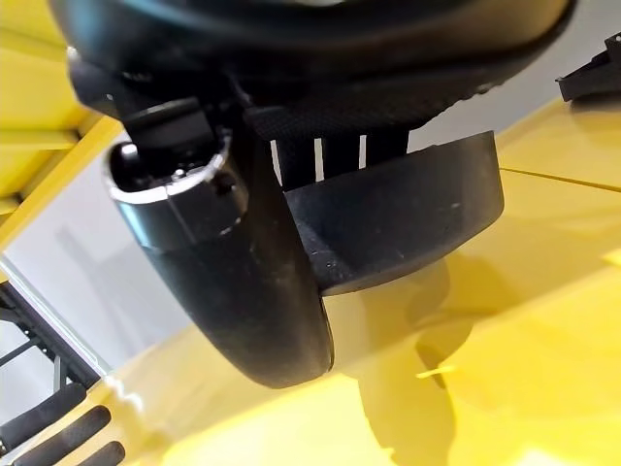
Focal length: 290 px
Q: distance camera point [23, 303]
I need it in inches.
A: 25.8 in
Q: From the camera's viewpoint, is point [257, 296] closer in than point [599, 344]? Yes or no?
A: yes
Q: Find the depth of point [488, 364]. I need it in inches.
A: 4.8 in
Q: Quick one: point [371, 195] or point [186, 284], which is farther out from the camera?
A: point [371, 195]
Q: How far does the camera sit from point [453, 178]? I need it in inches.
A: 3.5 in
Q: I want to know how far point [257, 296] is from point [371, 195]. I need it in inches.
A: 1.7 in
